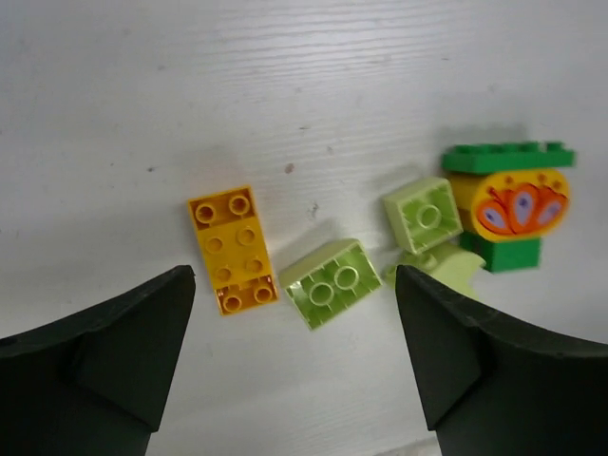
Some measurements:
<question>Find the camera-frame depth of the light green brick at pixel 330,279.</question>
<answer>0.201 m.</answer>
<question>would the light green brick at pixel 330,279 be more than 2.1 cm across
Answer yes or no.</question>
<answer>Yes.</answer>
